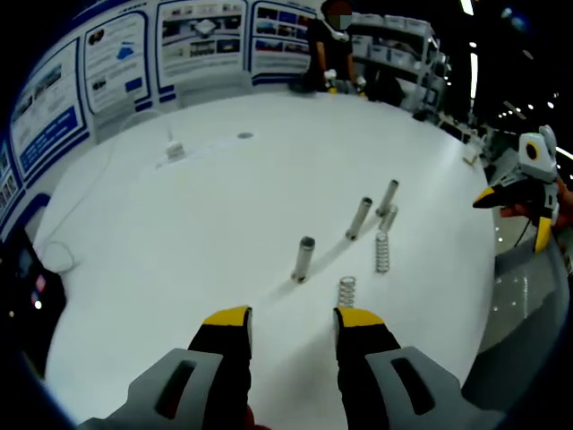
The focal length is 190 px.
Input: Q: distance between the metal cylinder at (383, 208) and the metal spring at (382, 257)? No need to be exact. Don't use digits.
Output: Eight centimetres.
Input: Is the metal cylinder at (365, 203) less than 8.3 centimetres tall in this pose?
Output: Yes.
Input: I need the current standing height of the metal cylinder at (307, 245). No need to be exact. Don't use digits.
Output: Six centimetres.
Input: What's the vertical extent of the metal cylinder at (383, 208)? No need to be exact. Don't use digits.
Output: Five centimetres.
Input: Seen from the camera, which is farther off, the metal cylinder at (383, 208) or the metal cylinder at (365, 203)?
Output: The metal cylinder at (383, 208).
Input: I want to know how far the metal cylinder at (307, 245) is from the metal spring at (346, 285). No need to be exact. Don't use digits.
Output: Seven centimetres.
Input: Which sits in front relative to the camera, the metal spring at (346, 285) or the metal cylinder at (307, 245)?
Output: The metal cylinder.
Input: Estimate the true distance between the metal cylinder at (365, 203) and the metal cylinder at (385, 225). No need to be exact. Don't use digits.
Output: Eight centimetres.
